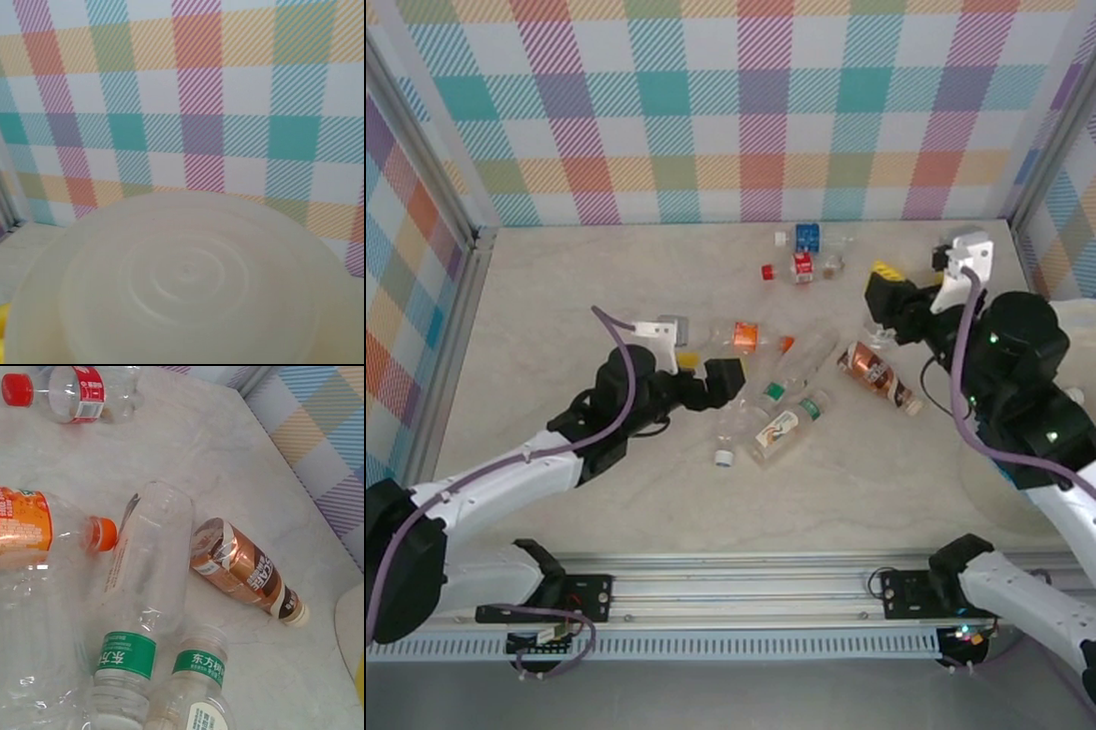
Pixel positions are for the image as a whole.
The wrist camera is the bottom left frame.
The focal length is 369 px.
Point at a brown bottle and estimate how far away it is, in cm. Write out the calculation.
Position in the image: (240, 570)
Edge pixels: (232, 598), (267, 555)
Size in pixels = √((267 - 232)² + (598 - 555)²) = 55 px
Real size ≈ 5.7 cm
Depth = focal length · real size / size in pixels = 369 · 5.7 / 55 = 38.2 cm
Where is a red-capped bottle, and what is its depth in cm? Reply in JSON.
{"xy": [67, 392], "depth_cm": 37.4}
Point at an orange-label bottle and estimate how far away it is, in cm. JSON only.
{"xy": [16, 528], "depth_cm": 24.7}
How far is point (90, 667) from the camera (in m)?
0.28
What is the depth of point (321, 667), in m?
0.42
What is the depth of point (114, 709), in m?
0.23
